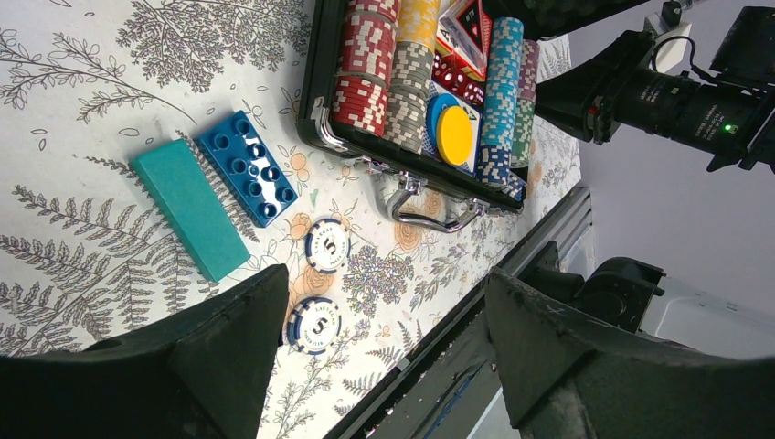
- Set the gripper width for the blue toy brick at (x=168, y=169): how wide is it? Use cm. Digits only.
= 2.6
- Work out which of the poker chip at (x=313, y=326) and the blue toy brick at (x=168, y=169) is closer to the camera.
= blue toy brick
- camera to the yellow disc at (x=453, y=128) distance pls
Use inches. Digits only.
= 13.1
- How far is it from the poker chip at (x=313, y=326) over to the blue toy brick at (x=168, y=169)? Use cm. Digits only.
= 13.9
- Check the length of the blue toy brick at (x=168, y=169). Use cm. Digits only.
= 7.4
